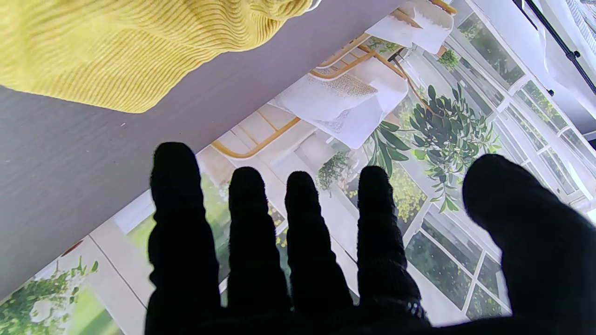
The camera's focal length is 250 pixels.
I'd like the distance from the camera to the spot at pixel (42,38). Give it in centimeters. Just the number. 12.5
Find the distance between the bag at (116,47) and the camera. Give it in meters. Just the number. 0.164
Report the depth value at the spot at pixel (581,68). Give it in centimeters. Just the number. 114.1
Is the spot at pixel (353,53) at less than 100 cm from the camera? Yes
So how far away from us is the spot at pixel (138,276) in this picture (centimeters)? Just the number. 39.4
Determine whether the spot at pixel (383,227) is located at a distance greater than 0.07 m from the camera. Yes
